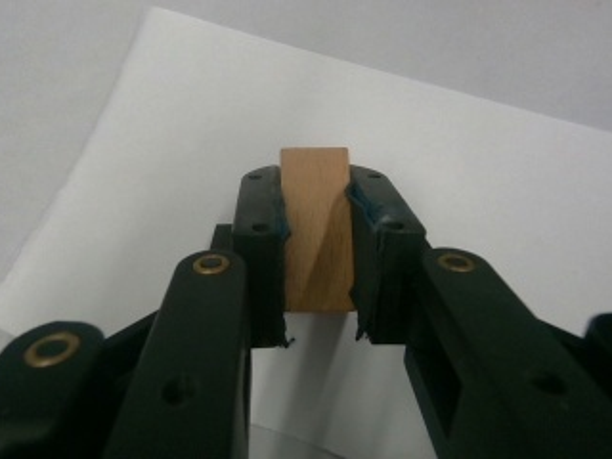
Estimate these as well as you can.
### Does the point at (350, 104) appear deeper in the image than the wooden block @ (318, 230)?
Yep

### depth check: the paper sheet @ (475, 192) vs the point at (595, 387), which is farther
paper sheet @ (475, 192)

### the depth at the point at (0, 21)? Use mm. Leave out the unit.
123

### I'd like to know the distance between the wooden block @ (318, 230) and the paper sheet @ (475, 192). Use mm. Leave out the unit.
49

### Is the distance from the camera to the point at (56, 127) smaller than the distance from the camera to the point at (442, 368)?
Nope

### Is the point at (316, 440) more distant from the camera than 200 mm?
Nope

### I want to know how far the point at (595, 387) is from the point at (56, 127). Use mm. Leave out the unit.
135

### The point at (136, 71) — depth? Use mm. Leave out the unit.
121

